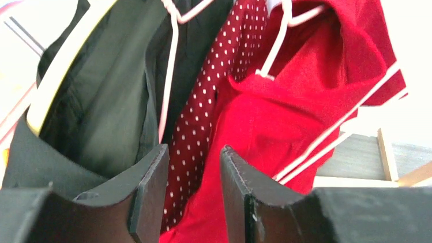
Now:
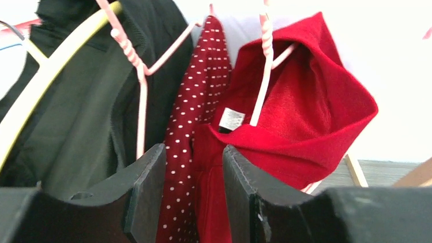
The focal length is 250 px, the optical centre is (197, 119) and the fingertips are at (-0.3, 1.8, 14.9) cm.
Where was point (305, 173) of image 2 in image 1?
[305, 125]
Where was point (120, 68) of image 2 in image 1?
[156, 16]
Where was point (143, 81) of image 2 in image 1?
[175, 28]
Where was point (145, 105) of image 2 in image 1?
[175, 51]
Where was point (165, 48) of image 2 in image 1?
out of view
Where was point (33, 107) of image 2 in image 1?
[79, 48]
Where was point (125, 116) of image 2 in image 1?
[158, 60]
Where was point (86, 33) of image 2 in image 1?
out of view
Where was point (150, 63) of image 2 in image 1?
[183, 11]
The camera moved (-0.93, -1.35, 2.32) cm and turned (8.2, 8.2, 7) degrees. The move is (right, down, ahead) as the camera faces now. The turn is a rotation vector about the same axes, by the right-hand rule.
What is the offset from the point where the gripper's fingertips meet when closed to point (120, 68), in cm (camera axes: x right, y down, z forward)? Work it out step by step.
Same point in image 1: (156, 16)
Lens distortion: small
Corrected for the turn = (156, 16) rotated by (-8.2, -8.2, -7) degrees = (111, 61)
Disparity in x = 111 - 120 = -9 px, too small to triangulate
Estimated depth ≈ 18.1 cm
Right of the camera = (x - centre x) * depth / focal length = (120 - 197) * 18.1 / 250 = -5.6 cm
Down from the camera = (y - centre y) * depth / focal length = (68 - 119) * 18.1 / 250 = -3.7 cm
From the fingertips = (right, down, depth) - fingertips = (-5.6, -3.7, 18.1) - (-0.3, 1.8, 14.9) = (-5.3, -5.5, 3.2) cm
Is that point where the fingertips would close? no
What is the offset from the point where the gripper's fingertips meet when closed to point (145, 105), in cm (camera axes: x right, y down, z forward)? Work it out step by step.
Same point in image 1: (175, 51)
Lens distortion: too large to triangulate
Estimated depth ≈ 17.7 cm
Right of the camera = (x - centre x) * depth / focal length = (145 - 197) * 17.7 / 250 = -3.7 cm
Down from the camera = (y - centre y) * depth / focal length = (105 - 119) * 17.7 / 250 = -1.0 cm
From the fingertips = (right, down, depth) - fingertips = (-3.7, -1.0, 17.7) - (-0.3, 1.8, 14.9) = (-3.4, -2.8, 2.8) cm
Is that point where the fingertips would close? no
